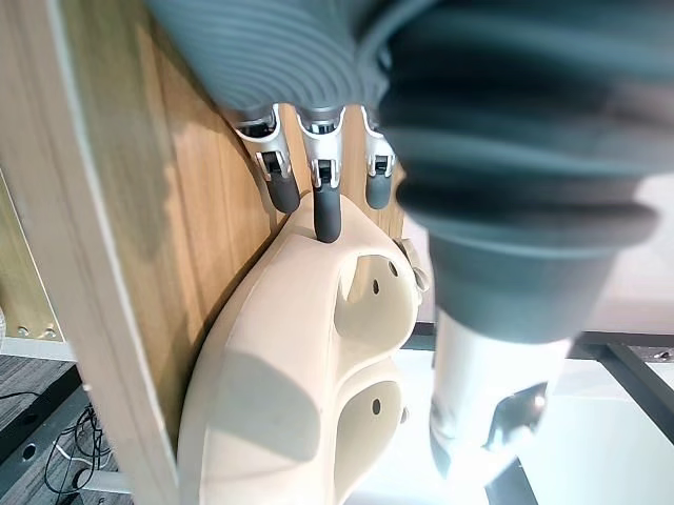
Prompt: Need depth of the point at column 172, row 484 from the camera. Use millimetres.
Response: roughly 62 mm

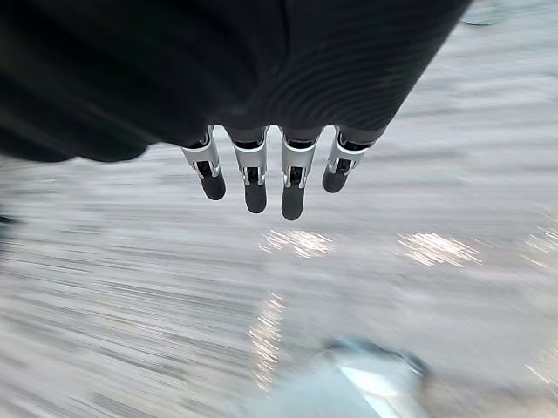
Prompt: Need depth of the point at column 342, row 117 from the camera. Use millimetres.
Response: roughly 66 mm

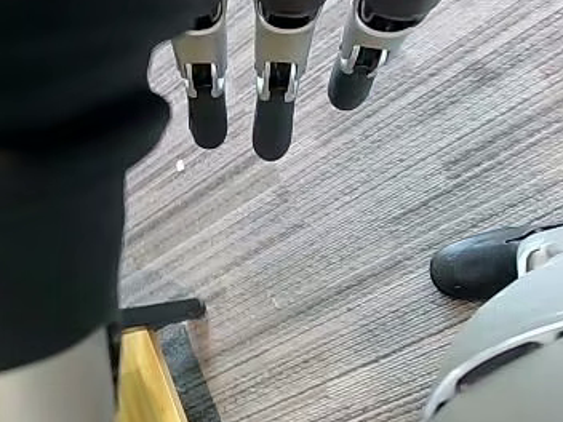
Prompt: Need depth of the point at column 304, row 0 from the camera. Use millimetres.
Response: roughly 104 mm

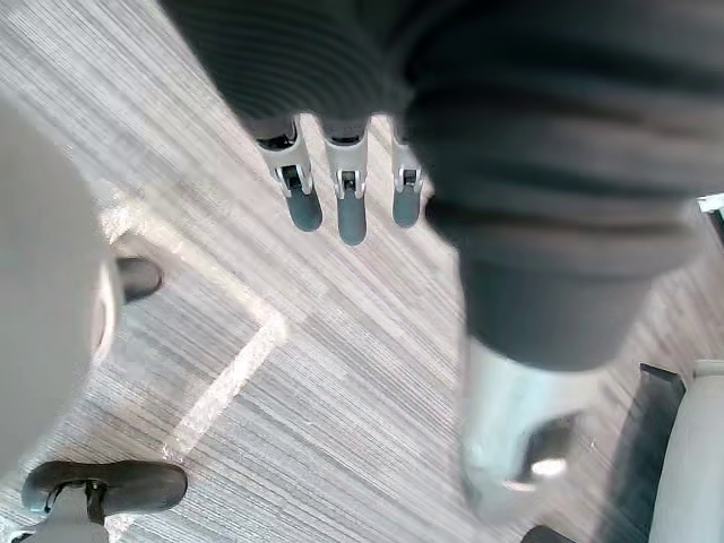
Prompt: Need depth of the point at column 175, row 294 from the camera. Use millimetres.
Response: roughly 498 mm

